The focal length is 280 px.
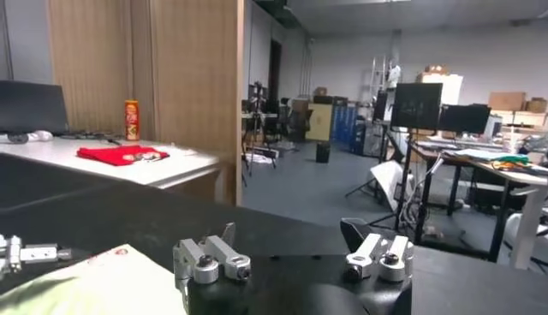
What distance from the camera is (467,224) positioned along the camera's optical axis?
2.76 m

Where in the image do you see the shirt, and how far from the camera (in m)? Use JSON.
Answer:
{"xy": [86, 287], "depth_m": 0.342}

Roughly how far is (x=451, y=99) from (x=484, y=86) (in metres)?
1.43

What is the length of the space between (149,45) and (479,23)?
802.7 centimetres

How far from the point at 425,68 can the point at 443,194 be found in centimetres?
490.0

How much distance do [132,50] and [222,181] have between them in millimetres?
1172

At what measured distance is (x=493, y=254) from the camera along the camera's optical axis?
196.4 cm

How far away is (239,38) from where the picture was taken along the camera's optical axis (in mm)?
1015

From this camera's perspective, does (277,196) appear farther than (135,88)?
Yes

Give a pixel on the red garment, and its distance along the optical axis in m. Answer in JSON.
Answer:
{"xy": [120, 153], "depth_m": 1.051}

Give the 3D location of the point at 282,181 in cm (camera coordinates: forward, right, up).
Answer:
(384.9, 9.9, -25.8)

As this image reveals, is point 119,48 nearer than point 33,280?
No

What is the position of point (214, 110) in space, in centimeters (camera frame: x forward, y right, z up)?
(158.0, -34.2, 28.6)

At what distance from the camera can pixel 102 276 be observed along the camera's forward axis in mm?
368

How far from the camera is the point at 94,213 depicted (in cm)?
57.4

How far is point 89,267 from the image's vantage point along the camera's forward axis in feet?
1.25

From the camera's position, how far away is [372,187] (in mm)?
3766

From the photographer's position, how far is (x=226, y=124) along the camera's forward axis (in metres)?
1.59
